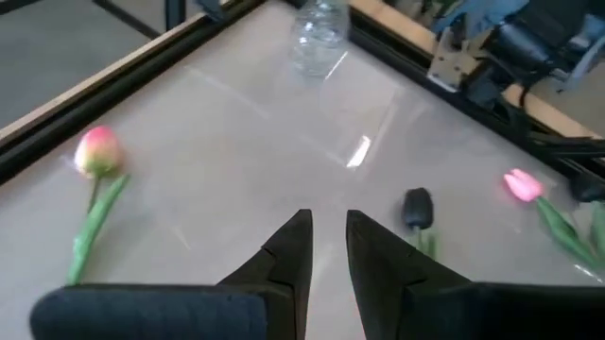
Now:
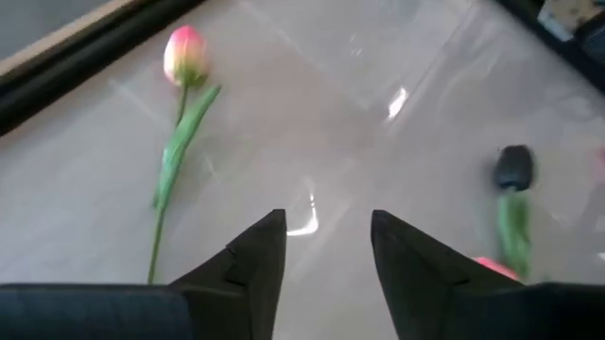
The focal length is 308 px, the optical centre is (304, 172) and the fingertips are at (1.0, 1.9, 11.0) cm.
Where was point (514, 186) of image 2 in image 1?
[417, 226]
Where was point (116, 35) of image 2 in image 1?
[27, 145]
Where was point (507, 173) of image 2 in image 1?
[409, 213]
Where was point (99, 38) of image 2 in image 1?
[11, 149]
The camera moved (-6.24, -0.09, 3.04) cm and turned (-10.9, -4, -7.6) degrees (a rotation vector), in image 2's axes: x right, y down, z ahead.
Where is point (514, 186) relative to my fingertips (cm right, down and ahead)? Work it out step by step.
In image 1: (417, 226)
Lens distortion: small
Without the rotation = (417, 226) rotated by (10.9, 4, 7.6) degrees = (435, 184)
Parallax in x = 435 - 514 = -79 px
Pixels from centre = 435 - 304 = 131 px
Depth = (focal length * move right - pixels from centre * move ahead) / parallax = (308 * (-6.24) - 131 * 3.04) / (-79) = (-1921.92 - 398.24) / (-79) = -2320.16 / (-79) = 29.4 cm
Right of the camera ≈ 20.4 cm
Down from the camera ≈ 1.3 cm
From the fingertips = (right, down, depth) - fingertips = (20.4, 1.3, 29.4) - (1.0, 1.9, 11.0) = (19.4, -0.6, 18.4) cm
Between the fingers? no
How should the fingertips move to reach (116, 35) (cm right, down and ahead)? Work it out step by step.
In image 1: (27, 145)
Lens distortion: small
Without the rotation = (27, 145) rotated by (10.9, 4, 7.6) degrees = (62, 53)
Parallax in x = 62 - 116 = -54 px
Pixels from centre = 62 - 304 = -242 px
Depth = (focal length * move right - pixels from centre * move ahead) / parallax = (308 * (-6.24) - (-242) * 3.04) / (-54) = (-1921.92 - (-735.68)) / (-54) = -1186.24 / (-54) = 22.0 cm
Right of the camera ≈ -13.7 cm
Down from the camera ≈ -9.9 cm
From the fingertips = (right, down, depth) - fingertips = (-13.7, -9.9, 22.0) - (1.0, 1.9, 11.0) = (-14.7, -11.8, 11.0) cm
Between the fingers? no
